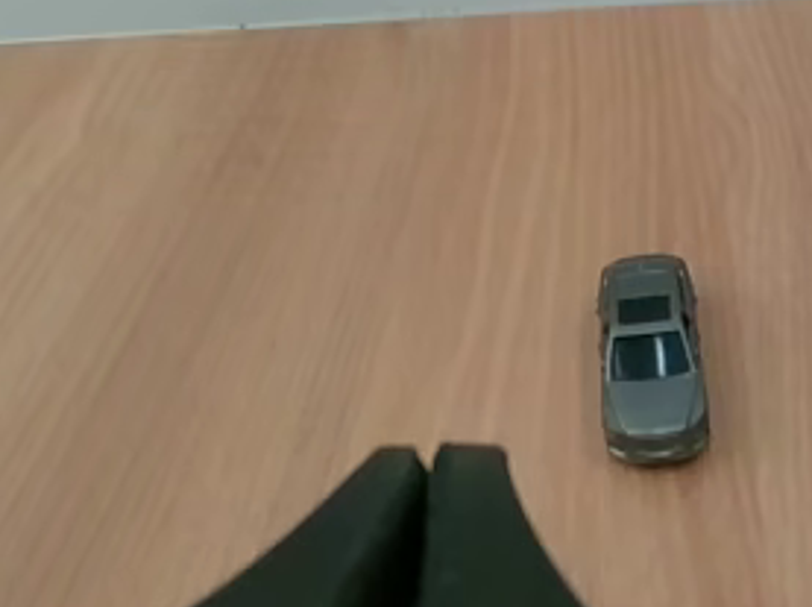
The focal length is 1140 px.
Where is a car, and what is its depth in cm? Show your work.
Position in the image: (646, 303)
Edge pixels: (603, 360), (699, 357)
Apparent size = sqrt((699 - 603)^2 + (360 - 357)^2) = 96 px
Physical size: about 2.4 cm
Depth = focal length * physical size / apparent size = 1140 * 2.4 / 96 = 28.5 cm
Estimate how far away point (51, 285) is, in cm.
36.0
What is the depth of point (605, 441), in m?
0.279
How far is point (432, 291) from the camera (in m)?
0.339
